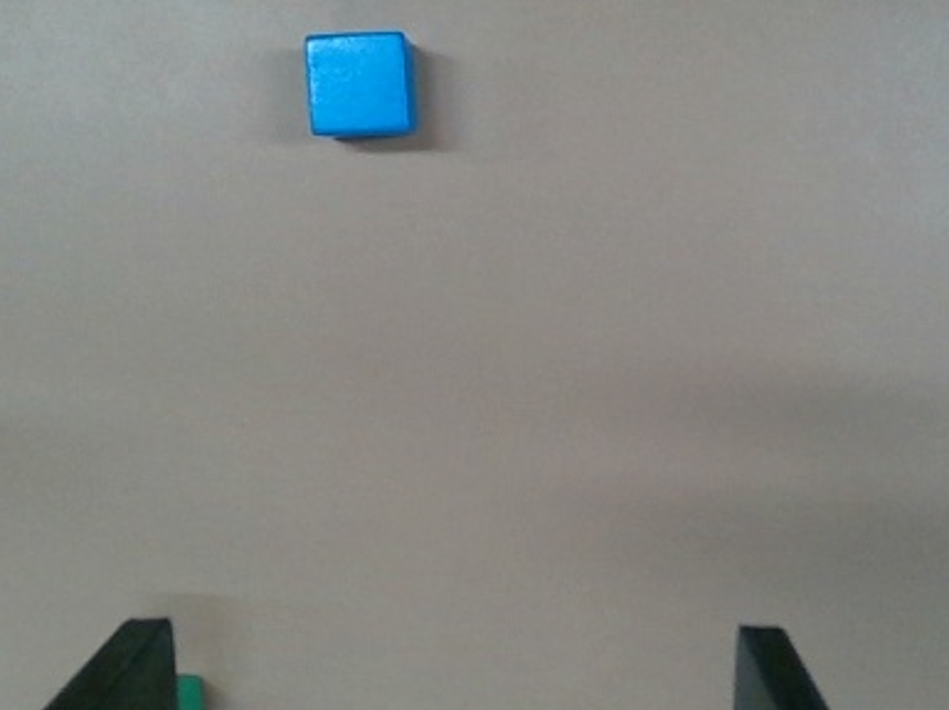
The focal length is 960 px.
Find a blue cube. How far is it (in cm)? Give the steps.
Location: (356, 82)
Edge pixels: (306, 86), (415, 86)
Span in the image = 415 − 306 = 109 px
True span ≈ 5.4 cm
Distance from the camera = focal length × true span ÷ span in the image = 960 × 5.4 ÷ 109 = 47.6 cm
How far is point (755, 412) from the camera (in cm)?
56.3
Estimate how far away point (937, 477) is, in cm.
57.3
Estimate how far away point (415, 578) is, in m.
0.574
